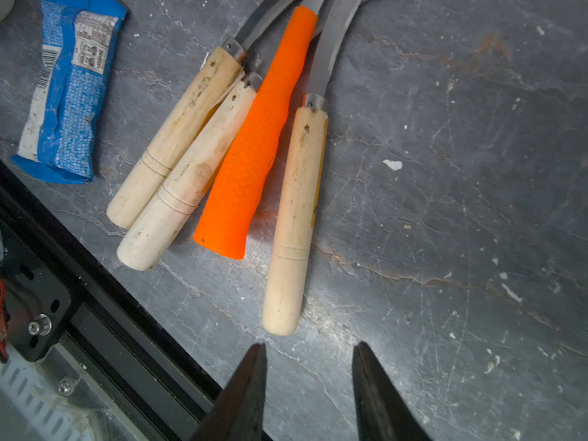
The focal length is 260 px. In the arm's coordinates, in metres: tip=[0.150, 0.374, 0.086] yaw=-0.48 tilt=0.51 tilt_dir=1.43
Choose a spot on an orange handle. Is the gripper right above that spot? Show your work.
Orange handle: at (221, 233)
Where the gripper would land: (333, 294)
Gap right in the image ≈ -0.060 m
Gap up in the image ≈ 0.039 m
Image right, in the arm's axes = (cos(yaw), sin(yaw)) = (cos(-0.48), sin(-0.48)) = (0.887, -0.462)
Image up, in the arm's axes = (-sin(yaw), cos(yaw)) = (0.462, 0.887)
Move = gap right × image right + gap up × image up = -0.060 × (0.887, -0.462) + 0.039 × (0.462, 0.887) = (-0.035, 0.062) m
Goal = tip + move = (0.150, 0.374) + (-0.035, 0.062) = (0.115, 0.436) m
Distance to move = √((-0.035)² + 0.062²) = 0.071 m
Lined up (within 0.02 m)? 0.071 ≥ 0.02, so no
